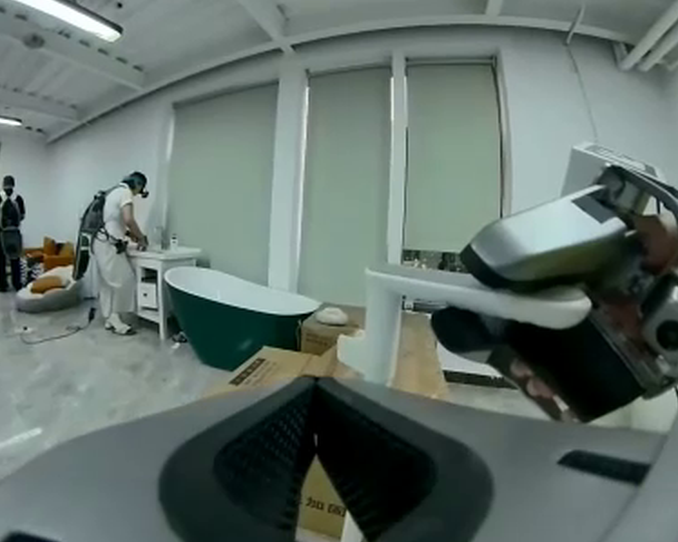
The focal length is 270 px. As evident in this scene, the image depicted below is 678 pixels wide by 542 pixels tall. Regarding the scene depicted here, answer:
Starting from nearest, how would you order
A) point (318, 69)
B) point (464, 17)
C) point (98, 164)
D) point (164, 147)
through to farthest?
point (464, 17), point (318, 69), point (164, 147), point (98, 164)

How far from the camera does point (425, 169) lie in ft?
6.626

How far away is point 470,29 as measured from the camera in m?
1.632

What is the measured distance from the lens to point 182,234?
2700mm

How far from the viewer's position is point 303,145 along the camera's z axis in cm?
222.8

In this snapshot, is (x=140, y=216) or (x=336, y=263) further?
(x=140, y=216)

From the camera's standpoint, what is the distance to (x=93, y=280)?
2721 mm

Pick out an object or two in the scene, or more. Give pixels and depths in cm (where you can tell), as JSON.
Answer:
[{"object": "handle", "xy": [388, 325]}, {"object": "dark green tub", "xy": [236, 318], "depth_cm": 168.6}]

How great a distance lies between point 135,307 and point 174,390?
3.971 feet

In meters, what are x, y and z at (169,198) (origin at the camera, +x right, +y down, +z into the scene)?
(-1.936, -0.814, 2.703)

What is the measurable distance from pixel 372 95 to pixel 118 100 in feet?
10.707

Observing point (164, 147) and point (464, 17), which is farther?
point (164, 147)

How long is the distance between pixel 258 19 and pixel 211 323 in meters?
2.313

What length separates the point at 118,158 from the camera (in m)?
2.772

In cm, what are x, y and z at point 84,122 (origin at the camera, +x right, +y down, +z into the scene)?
(-388.4, -223.9, 277.4)

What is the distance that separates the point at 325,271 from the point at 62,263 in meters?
3.840

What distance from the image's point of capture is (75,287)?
2418 millimetres

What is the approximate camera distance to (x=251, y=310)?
167.1 centimetres
